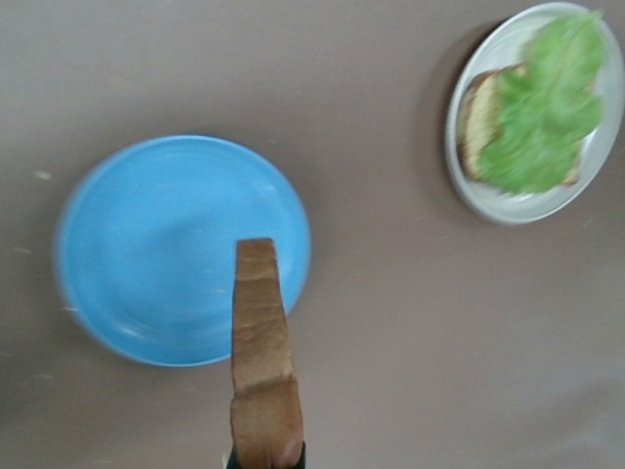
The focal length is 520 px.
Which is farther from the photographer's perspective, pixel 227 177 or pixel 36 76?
pixel 227 177

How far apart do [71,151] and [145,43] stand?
3.83 inches

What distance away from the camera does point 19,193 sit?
383 mm

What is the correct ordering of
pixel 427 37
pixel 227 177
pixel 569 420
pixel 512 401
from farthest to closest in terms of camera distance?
pixel 569 420, pixel 512 401, pixel 427 37, pixel 227 177

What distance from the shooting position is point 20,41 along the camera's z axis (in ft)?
1.17

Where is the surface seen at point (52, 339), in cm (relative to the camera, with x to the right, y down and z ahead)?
(-21.9, 8.8, 42.2)

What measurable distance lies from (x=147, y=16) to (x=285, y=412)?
0.34 metres

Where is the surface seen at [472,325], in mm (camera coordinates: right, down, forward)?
(181, 104, 581)

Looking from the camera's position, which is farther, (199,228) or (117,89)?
(199,228)

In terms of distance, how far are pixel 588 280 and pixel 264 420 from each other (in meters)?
0.60

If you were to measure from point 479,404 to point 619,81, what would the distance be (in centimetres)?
38.5

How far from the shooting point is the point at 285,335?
0.16 metres

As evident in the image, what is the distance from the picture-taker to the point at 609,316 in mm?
658

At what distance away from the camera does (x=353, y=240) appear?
49.5 centimetres

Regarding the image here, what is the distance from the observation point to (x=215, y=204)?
0.43 meters

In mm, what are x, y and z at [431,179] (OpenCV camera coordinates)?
(114, -53, 506)

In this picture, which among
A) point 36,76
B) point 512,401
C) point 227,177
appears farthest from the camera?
point 512,401

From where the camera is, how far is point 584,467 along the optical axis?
0.74 m

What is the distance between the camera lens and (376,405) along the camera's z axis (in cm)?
56.9

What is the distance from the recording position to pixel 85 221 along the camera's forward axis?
15.52 inches

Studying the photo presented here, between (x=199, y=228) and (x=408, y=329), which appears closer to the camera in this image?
(x=199, y=228)

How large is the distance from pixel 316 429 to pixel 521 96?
15.42 inches

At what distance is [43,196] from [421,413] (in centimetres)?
46.0
